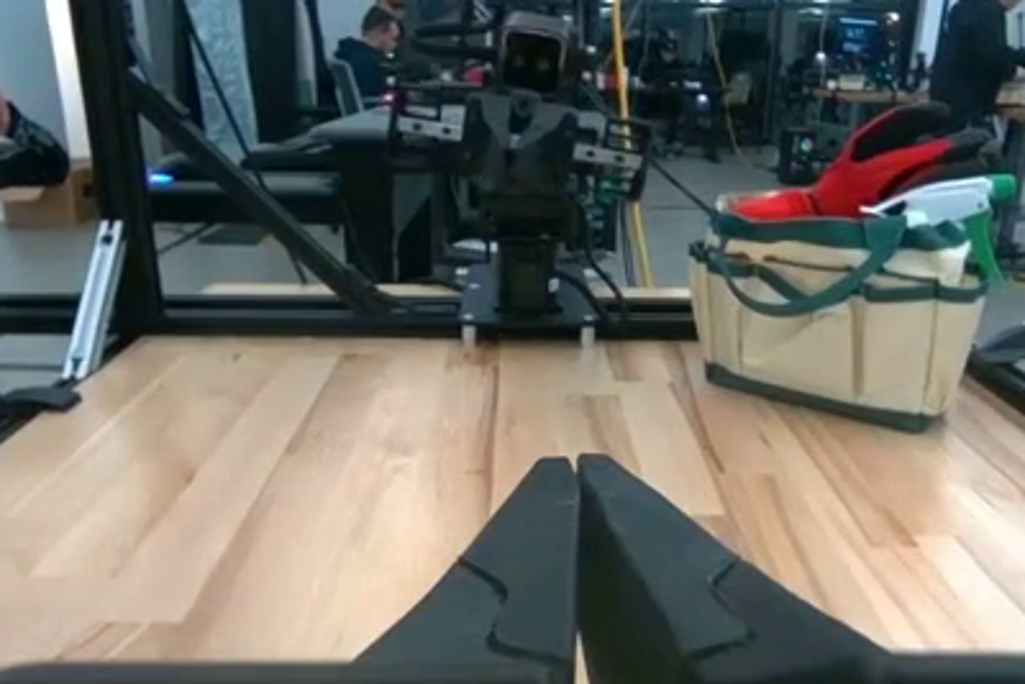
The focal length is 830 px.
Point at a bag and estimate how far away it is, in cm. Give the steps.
Pixel: (841, 301)
Edge pixels: (692, 300), (975, 332)
Apparent size = √((975 - 692)² + (332 - 300)²) = 285 px
Real size ≈ 19.5 cm
Distance from the camera = focal length · real size / apparent size = 830 · 19.5 / 285 = 56.8 cm
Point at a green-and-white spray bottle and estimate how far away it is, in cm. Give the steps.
Pixel: (954, 201)
Edge pixels: (872, 207), (989, 225)
Apparent size = √((989 - 872)² + (225 - 207)²) = 118 px
Real size ≈ 7.7 cm
Distance from the camera = focal length · real size / apparent size = 830 · 7.7 / 118 = 54.2 cm
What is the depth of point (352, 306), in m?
0.76
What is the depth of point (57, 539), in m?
0.45
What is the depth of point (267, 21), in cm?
532.4
